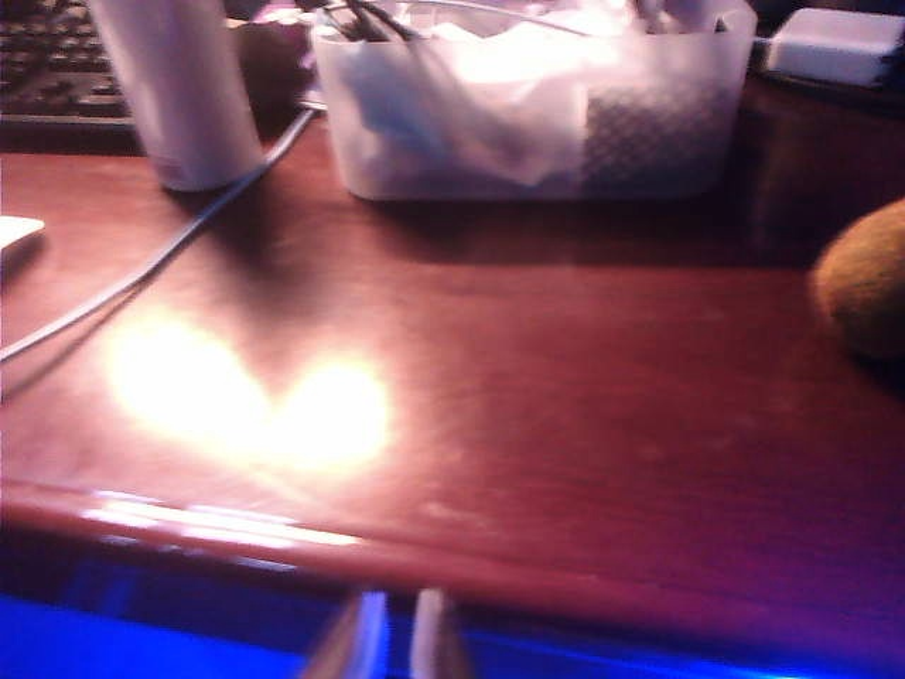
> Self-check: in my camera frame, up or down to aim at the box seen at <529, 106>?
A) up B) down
A)
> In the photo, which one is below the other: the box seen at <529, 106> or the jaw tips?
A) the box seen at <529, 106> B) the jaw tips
B)
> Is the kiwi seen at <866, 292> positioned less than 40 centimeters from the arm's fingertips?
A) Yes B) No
A)
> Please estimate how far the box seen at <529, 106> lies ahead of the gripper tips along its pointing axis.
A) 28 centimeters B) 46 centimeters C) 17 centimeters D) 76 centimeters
A)
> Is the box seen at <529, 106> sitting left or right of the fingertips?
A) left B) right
B)
